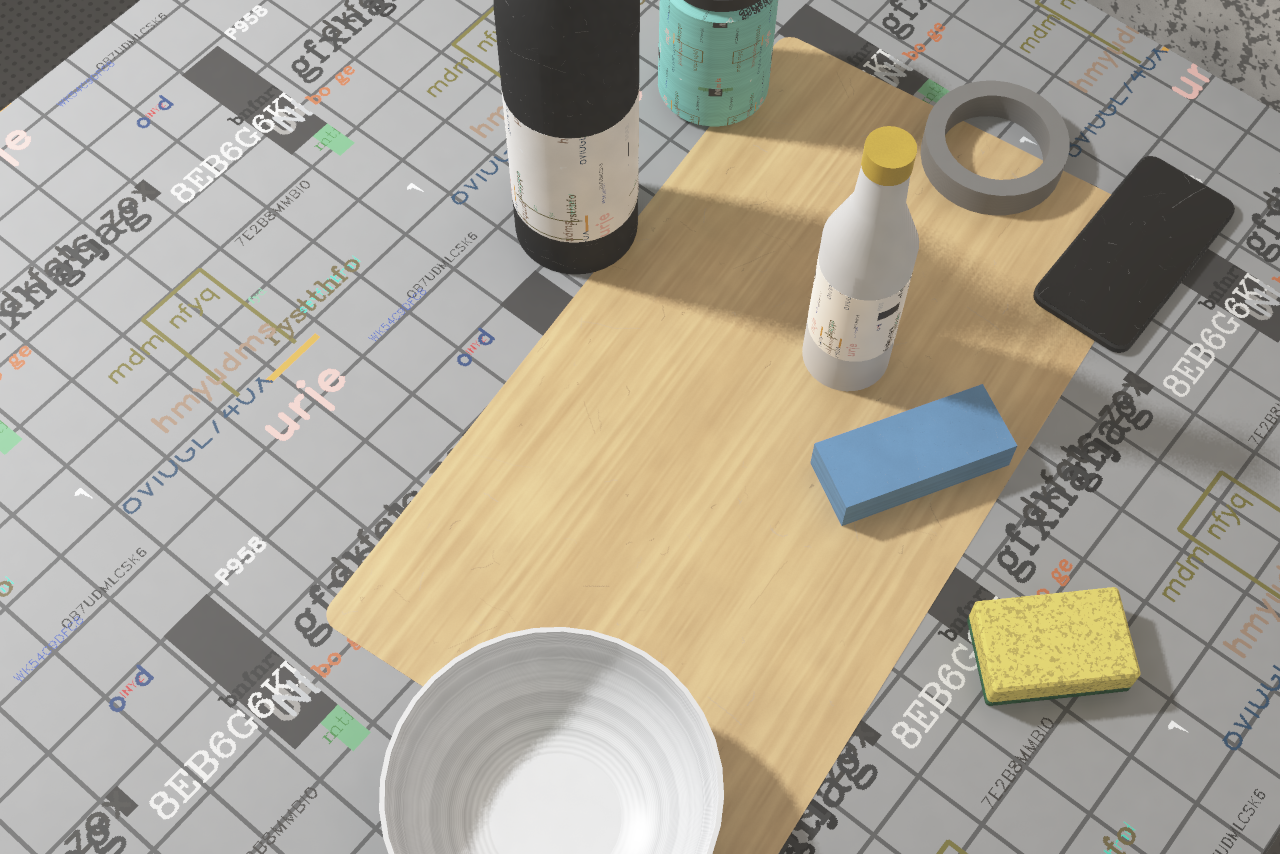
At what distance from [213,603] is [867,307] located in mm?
455

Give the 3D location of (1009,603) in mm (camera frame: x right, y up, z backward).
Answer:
(230, -110, -1075)

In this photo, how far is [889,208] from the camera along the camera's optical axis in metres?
1.016

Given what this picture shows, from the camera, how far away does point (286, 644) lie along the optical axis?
1089 millimetres

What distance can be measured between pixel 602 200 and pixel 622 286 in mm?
85

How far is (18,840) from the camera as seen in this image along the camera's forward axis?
1.030 metres

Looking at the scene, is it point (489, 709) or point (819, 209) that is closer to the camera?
point (489, 709)

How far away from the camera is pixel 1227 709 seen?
1.073 meters

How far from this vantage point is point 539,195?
45.18 inches

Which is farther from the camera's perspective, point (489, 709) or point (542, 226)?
point (542, 226)

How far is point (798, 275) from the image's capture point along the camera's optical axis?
4.009ft

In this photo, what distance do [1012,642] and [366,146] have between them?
0.586 m

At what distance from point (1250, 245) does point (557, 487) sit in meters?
0.528

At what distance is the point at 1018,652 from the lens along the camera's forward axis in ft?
3.478

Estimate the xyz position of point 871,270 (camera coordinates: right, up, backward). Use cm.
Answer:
(14.1, 9.5, -105.1)

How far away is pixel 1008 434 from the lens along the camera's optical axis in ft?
3.711
